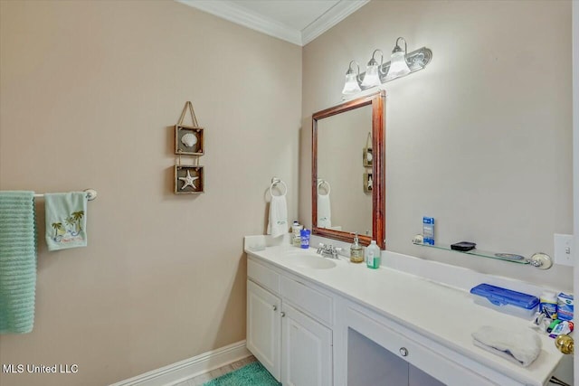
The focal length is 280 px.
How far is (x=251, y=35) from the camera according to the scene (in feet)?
7.09

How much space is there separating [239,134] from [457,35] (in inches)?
56.8

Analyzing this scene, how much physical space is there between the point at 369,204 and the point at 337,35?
1.28 metres

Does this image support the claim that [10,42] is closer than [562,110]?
No

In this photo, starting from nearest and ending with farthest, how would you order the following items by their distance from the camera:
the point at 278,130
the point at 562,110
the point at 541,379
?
the point at 541,379 → the point at 562,110 → the point at 278,130

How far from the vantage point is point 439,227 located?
147 cm

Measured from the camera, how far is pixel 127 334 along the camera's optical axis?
1724mm

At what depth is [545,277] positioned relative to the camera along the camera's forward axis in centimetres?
112

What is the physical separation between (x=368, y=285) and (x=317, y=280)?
0.84 feet

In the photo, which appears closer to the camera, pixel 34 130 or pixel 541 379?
pixel 541 379

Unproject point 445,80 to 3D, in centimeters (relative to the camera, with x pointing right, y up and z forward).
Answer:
(79, 57, 143)

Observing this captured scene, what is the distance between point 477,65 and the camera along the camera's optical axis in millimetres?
1317

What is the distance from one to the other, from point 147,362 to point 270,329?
808 mm

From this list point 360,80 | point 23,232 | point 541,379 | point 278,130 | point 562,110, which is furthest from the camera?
point 278,130

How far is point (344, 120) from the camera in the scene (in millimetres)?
2006

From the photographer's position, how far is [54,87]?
151 centimetres

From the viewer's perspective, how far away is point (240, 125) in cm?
211

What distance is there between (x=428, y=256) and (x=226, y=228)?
1.33 m

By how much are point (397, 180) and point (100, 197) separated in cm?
173

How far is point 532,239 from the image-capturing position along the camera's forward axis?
116cm

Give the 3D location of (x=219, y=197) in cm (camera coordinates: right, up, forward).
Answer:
(-50, -3, 203)

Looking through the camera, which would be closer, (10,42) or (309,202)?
(10,42)

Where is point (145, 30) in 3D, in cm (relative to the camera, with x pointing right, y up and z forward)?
(-90, 102, 176)
